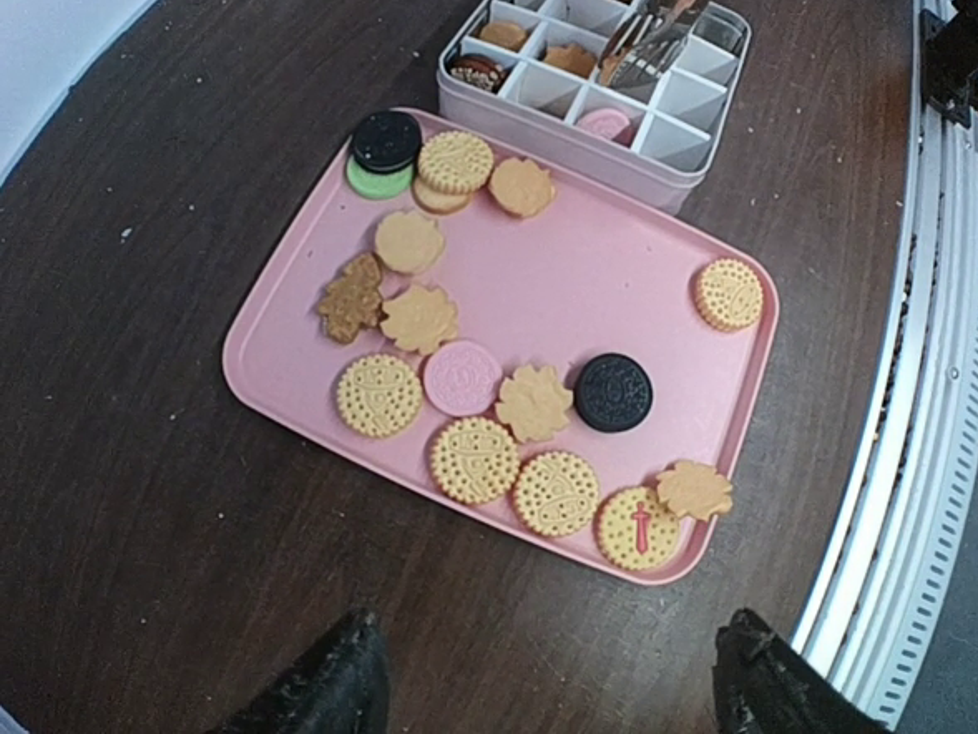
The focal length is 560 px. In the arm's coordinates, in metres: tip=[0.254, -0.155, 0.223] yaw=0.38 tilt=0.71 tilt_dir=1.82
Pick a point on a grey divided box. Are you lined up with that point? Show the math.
Grey divided box: at (562, 2)
Spot straight below the gripper: (508, 554)
Error right in the image ≈ 0.025 m
Error up in the image ≈ 0.375 m
Image right, in the arm's axes = (cos(yaw), sin(yaw)) = (cos(0.38), sin(0.38)) = (0.929, 0.371)
Image up, in the arm's axes = (-sin(yaw), cos(yaw)) = (-0.371, 0.929)
Move = error right × image right + error up × image up = 0.025 × (0.929, 0.371) + 0.375 × (-0.371, 0.929) = (-0.116, 0.358) m
New position = tip + move = (0.254, -0.155) + (-0.116, 0.358) = (0.138, 0.203) m
Distance to move = √((-0.116)² + 0.358²) = 0.376 m
Lined up (within 0.02 m)? 0.376 ≥ 0.02, so no
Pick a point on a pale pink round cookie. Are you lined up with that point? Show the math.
Pale pink round cookie: at (462, 372)
Spot straight below the gripper: (508, 554)
Error right in the image ≈ -0.028 m
Error up in the image ≈ 0.100 m
Image right, in the arm's axes = (cos(yaw), sin(yaw)) = (cos(0.38), sin(0.38)) = (0.929, 0.371)
Image up, in the arm's axes = (-sin(yaw), cos(yaw)) = (-0.371, 0.929)
Move = error right × image right + error up × image up = -0.028 × (0.929, 0.371) + 0.100 × (-0.371, 0.929) = (-0.063, 0.083) m
New position = tip + move = (0.254, -0.155) + (-0.063, 0.083) = (0.191, -0.072) m
Distance to move = √((-0.063)² + 0.083²) = 0.104 m
Lined up (within 0.02 m)? 0.104 ≥ 0.02, so no
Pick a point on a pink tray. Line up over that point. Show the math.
Pink tray: at (581, 281)
Spot straight below the gripper: (508, 554)
Error right in the image ≈ 0.041 m
Error up in the image ≈ 0.162 m
Image right, in the arm's axes = (cos(yaw), sin(yaw)) = (cos(0.38), sin(0.38)) = (0.929, 0.371)
Image up, in the arm's axes = (-sin(yaw), cos(yaw)) = (-0.371, 0.929)
Move = error right × image right + error up × image up = 0.041 × (0.929, 0.371) + 0.162 × (-0.371, 0.929) = (-0.022, 0.166) m
New position = tip + move = (0.254, -0.155) + (-0.022, 0.166) = (0.232, 0.011) m
Distance to move = √((-0.022)² + 0.166²) = 0.167 m
Lined up before the move (within 0.02 m)? 0.167 ≥ 0.02, so no
